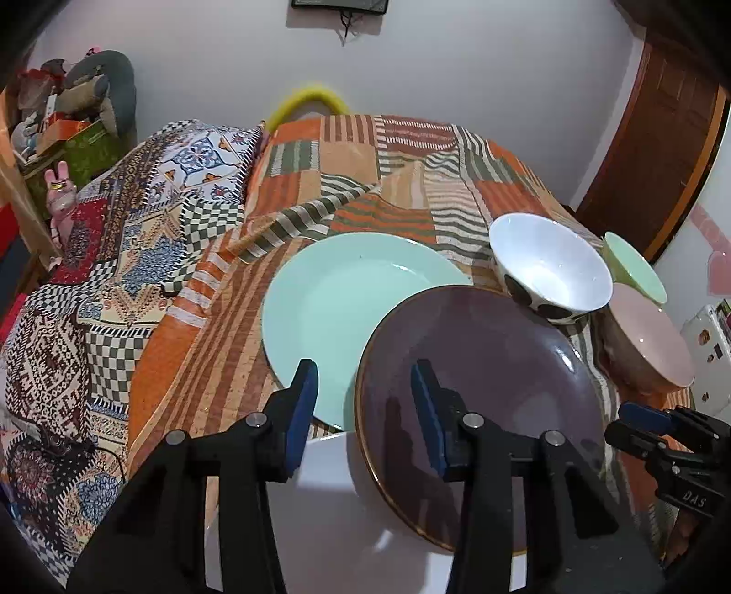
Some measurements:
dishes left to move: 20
Which sits closer to the camera, the point located at [346, 511] or the mint green plate located at [338, 302], in this frame?
Answer: The point located at [346, 511]
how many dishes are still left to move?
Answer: there are 20 dishes left to move.
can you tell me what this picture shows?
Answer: black gripper fingers with blue tips are in front of some plates and bowls set out on colorful patchwork fabric in a room.
Can you tell if the white spotted bowl located at [548, 270] is more than 0.46m away from the camera?
Answer: No
Range to the dark purple plate located at [479, 392]? (in m)
Answer: 0.167m
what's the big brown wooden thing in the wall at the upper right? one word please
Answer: door
